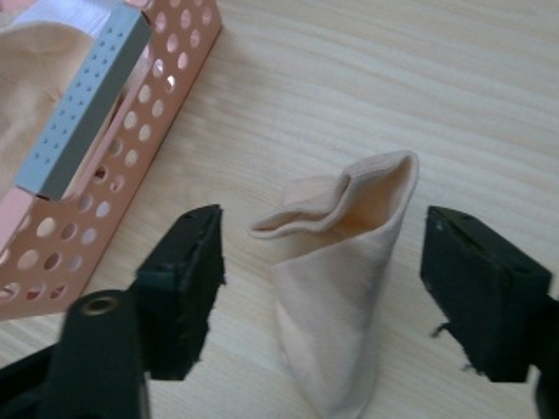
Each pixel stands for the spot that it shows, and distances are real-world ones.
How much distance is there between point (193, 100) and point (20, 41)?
0.085 metres

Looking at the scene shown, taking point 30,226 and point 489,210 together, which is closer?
point 30,226

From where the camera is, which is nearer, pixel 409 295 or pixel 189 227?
pixel 189 227

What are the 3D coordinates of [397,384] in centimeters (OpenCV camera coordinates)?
(5.7, 8.4, 17.9)

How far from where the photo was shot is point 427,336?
0.182m

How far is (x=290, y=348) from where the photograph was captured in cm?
17.2

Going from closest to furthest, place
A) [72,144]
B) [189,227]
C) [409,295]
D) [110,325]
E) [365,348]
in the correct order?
[110,325] → [189,227] → [72,144] → [365,348] → [409,295]

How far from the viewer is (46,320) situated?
0.683 feet

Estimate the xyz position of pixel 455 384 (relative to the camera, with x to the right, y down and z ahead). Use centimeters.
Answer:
(8.3, 8.3, 17.5)

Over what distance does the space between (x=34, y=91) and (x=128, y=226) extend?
8.3 cm

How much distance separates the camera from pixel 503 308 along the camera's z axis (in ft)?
0.226

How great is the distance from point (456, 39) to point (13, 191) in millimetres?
227

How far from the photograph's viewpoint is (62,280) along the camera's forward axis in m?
0.185

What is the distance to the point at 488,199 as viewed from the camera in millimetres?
190

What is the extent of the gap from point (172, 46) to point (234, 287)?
0.418 ft

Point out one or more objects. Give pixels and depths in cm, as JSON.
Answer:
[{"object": "grey handle block", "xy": [81, 105], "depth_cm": 13.7}]

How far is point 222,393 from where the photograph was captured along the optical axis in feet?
0.620

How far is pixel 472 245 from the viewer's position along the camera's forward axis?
0.265 ft
